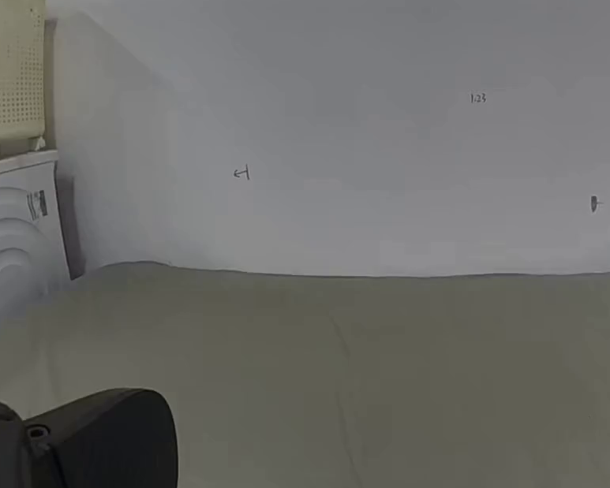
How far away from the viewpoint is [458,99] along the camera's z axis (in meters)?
1.053

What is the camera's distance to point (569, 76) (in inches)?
37.83

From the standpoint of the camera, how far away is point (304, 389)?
2.253ft

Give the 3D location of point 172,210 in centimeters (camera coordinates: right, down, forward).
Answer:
(-40.3, -9.3, 133.4)

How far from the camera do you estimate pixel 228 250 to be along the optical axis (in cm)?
132.0

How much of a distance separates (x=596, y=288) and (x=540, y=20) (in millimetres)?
717

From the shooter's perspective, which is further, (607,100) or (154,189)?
(154,189)

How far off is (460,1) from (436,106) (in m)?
0.291

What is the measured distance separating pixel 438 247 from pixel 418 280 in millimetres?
122

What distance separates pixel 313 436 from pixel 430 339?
327 millimetres

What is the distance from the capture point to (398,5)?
102.6 cm

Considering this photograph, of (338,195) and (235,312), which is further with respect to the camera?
(338,195)

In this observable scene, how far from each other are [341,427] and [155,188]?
3.222ft

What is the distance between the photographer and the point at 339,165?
1.175m

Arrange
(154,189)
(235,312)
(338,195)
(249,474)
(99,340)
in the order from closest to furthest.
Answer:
(249,474), (99,340), (235,312), (338,195), (154,189)

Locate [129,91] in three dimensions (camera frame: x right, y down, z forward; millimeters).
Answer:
(-557, -439, 1274)

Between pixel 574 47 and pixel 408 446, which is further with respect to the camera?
pixel 574 47

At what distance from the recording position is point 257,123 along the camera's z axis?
3.938 feet

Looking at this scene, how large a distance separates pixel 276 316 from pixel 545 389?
55.8cm

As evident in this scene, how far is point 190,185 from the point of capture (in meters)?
1.299

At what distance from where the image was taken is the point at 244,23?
1.137m

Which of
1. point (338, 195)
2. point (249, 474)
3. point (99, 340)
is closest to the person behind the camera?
point (249, 474)

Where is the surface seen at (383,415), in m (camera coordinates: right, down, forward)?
(0.100, 0.245, 0.605)
